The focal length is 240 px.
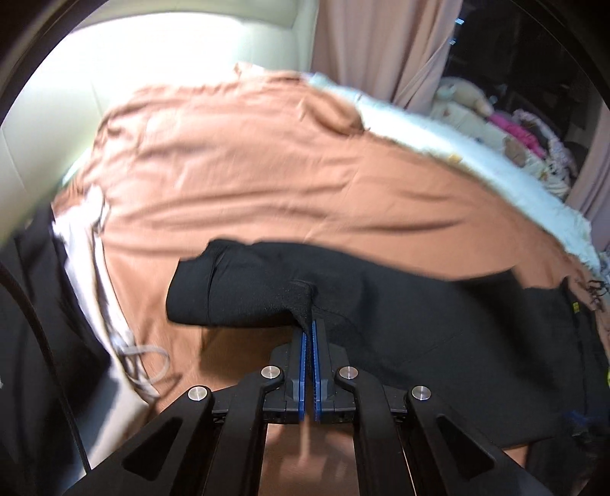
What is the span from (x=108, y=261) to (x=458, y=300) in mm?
413

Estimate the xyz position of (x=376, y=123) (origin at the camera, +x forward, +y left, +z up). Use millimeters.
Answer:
(616, -221, 438)

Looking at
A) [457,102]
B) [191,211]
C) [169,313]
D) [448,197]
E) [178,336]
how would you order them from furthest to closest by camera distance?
[457,102]
[448,197]
[191,211]
[178,336]
[169,313]

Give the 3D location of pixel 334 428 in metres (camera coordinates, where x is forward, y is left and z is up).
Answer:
(0.144, -0.021, -0.125)

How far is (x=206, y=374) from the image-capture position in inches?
6.24

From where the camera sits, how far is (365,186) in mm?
386

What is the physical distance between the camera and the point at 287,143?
37.1cm

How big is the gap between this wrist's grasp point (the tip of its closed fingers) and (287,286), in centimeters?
2.5

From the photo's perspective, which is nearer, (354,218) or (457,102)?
(354,218)

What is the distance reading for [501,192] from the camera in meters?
0.501

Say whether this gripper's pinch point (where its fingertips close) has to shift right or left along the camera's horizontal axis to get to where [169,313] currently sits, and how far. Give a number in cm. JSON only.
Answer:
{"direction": "left", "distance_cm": 8.8}

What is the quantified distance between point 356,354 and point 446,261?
0.699 feet

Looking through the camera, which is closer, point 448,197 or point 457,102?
point 448,197

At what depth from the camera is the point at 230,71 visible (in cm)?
43.1

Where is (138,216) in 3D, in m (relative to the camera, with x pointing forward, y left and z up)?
(0.244, 0.219, 0.061)

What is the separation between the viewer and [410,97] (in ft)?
2.942

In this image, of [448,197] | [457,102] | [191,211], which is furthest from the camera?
[457,102]

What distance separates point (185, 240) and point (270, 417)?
0.234 meters

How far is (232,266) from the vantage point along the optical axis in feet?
0.494

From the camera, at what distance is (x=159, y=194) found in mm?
261

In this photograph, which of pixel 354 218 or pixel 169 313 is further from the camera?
pixel 354 218

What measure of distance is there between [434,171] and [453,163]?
119 millimetres

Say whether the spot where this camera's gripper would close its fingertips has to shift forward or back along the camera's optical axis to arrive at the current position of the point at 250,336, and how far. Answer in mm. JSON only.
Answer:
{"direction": "forward", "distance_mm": 58}

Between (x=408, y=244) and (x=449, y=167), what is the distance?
452mm

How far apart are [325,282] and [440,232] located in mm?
261

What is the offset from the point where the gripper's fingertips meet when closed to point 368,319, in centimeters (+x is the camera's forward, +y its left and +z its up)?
(6.3, -5.4, -1.3)

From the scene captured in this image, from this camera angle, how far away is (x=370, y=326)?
191mm
